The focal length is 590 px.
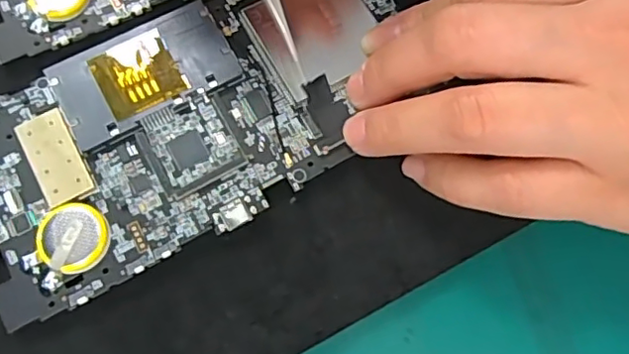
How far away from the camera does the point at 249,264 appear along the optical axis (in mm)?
191

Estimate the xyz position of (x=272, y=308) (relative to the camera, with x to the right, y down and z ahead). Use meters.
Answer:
(-0.013, 0.041, 0.189)

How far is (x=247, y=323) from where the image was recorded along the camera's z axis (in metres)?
0.187

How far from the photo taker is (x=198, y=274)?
189 mm

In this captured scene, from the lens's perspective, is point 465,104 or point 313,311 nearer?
point 465,104

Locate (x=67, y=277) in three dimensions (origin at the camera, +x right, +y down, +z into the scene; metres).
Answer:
(-0.073, 0.029, 0.178)

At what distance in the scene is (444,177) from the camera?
6.66 inches

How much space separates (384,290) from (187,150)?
77 mm

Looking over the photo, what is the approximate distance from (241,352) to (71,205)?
68mm

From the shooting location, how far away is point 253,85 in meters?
0.197

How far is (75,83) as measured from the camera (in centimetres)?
18.9

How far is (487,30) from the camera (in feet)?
0.493

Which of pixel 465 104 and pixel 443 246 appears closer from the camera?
pixel 465 104

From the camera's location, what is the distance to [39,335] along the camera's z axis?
0.177 metres

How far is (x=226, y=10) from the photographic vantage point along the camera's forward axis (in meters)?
0.205

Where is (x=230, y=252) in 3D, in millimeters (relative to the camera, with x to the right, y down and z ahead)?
(-27, 24, 192)

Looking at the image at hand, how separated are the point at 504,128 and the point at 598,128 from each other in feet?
0.075

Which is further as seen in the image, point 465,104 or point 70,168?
point 70,168

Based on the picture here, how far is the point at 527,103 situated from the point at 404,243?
0.215ft

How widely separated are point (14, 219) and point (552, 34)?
16.2cm
